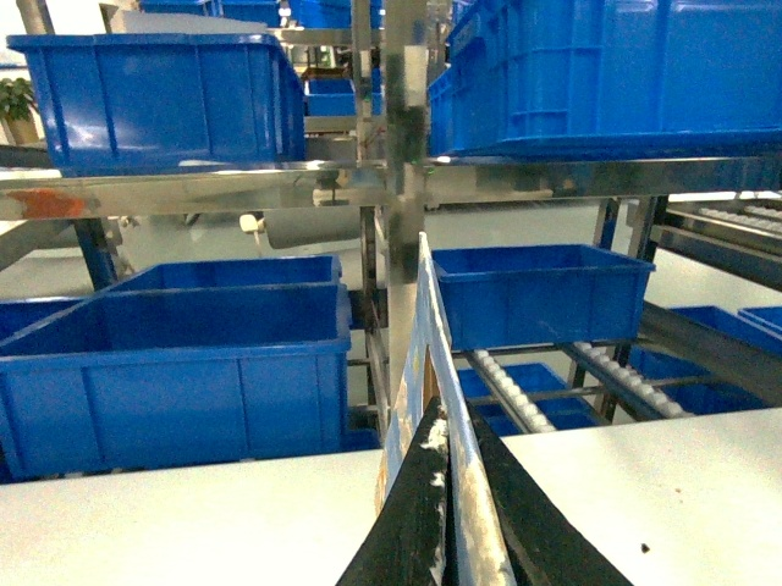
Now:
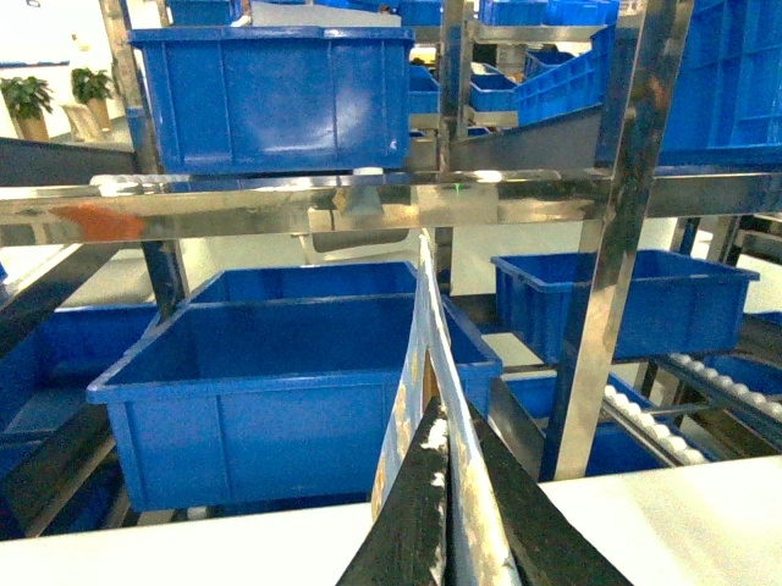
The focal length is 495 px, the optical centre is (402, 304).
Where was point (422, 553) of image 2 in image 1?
on the gripper
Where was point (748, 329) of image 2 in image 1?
[654, 318]
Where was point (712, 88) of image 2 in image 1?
[499, 89]
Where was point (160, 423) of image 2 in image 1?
[33, 392]
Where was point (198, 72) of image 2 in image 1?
[77, 75]
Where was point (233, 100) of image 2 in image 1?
[112, 101]
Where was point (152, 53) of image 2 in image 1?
[31, 57]
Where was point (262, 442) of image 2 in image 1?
[129, 411]
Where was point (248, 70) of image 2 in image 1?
[123, 73]
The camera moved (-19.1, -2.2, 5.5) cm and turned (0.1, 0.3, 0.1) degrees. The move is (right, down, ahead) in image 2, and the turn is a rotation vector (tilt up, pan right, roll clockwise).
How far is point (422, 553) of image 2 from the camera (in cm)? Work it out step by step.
In image 1: it moves with the camera, so can't triangulate
Depth ≈ 6.2 cm
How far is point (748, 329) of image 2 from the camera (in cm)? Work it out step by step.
In image 1: (654, 318)
Lens distortion: small
Corrected for the turn = (654, 318) rotated by (-0.1, -0.3, -0.1) degrees = (651, 318)
Parallax in x = 651 − 748 = -97 px
Pixels from centre = 651 − 402 = 249 px
Depth = (focal length × move right − pixels from centre × move ahead) ÷ parallax = (495 × (-19.1) − 249 × 5.5) ÷ (-97) = (-9454.5 − 1369.5) ÷ (-97) = -10824 ÷ (-97) = 111.6 cm
